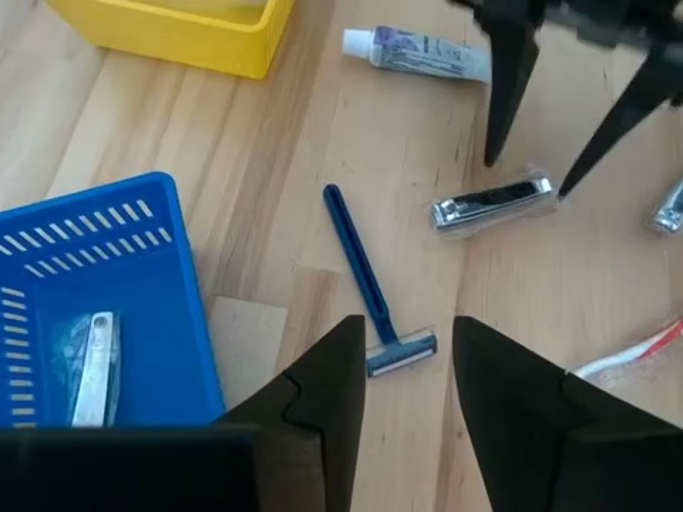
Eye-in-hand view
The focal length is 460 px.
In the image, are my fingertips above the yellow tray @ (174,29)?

no

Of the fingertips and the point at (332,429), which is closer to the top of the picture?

the fingertips

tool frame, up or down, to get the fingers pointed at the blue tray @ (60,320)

down

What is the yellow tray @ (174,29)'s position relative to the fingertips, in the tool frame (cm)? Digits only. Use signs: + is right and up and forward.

-12.8, 9.2, 20.7

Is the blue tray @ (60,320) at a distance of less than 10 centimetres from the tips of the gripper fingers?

no

